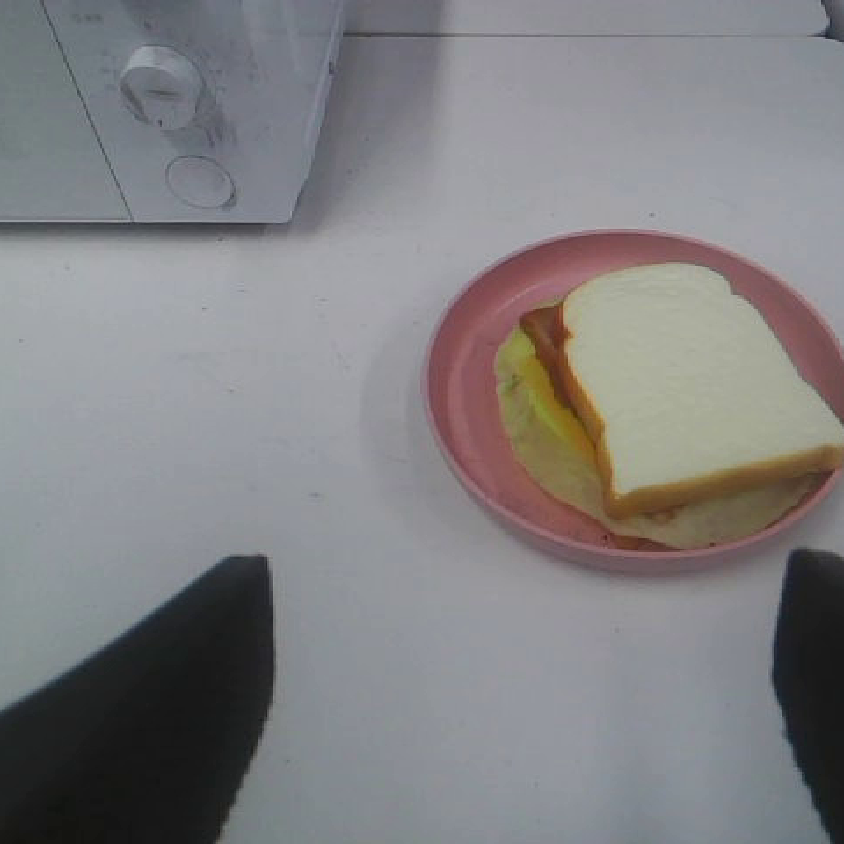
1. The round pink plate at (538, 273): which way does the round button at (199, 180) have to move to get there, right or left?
right
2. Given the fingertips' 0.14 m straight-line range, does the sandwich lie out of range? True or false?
True.
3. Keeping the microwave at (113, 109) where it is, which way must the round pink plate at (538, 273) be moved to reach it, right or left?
left
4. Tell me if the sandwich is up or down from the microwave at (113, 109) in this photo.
down
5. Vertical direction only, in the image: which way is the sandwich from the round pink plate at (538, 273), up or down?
down
